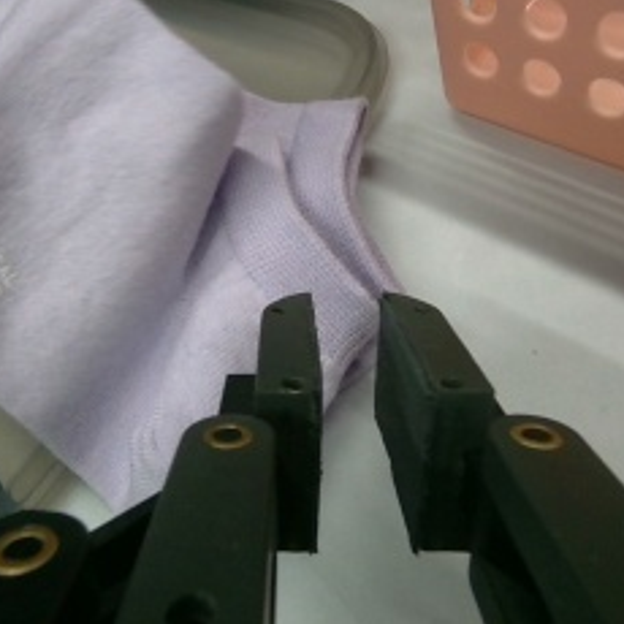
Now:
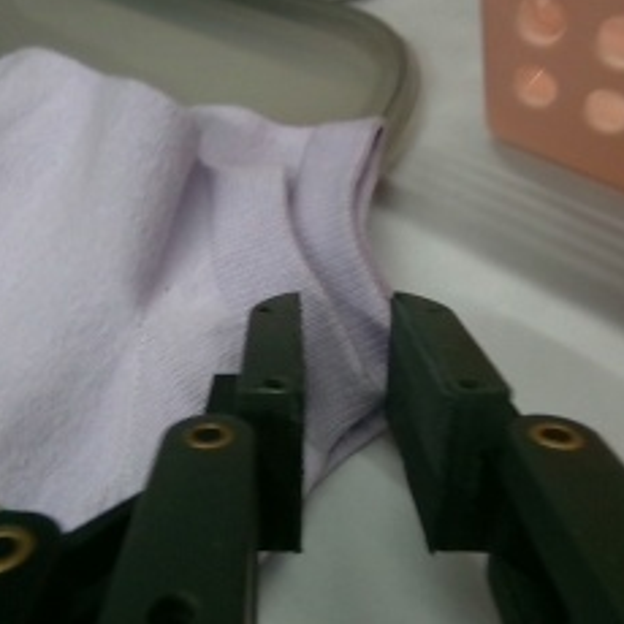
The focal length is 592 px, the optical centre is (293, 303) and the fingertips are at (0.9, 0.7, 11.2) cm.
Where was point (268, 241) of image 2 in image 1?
[272, 205]
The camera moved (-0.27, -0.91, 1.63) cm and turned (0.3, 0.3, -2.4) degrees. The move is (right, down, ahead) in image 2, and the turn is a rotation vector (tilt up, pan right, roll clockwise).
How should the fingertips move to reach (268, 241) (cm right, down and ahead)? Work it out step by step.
Match in image 1: (272, 205)
Lens distortion: small
Without the rotation = (272, 205) rotated by (-0.3, -0.3, 2.4) degrees = (273, 207)
Shift in y = 207 − 241 = -34 px
Pixels from centre = 207 − 303 = -96 px
Depth = (focal length × move down − pixels from centre × move ahead) ÷ shift = (592 × (-0.91) − (-96) × 1.63) ÷ (-34) = (-538.72 − (-156.48)) ÷ (-34) = -382.24 ÷ (-34) = 11.2 cm
Right of the camera = (x − centre x) × depth ÷ focal length = (268 − 293) × 11.2 ÷ 592 = -0.5 cm
Down from the camera = (y − centre y) × depth ÷ focal length = (241 − 303) × 11.2 ÷ 592 = -1.2 cm
From the fingertips = (right, down, depth) − fingertips = (-0.5, -1.2, 11.2) − (0.9, 0.7, 11.2) = (-1.4, -1.9, 0.0) cm
Between the fingers? maybe
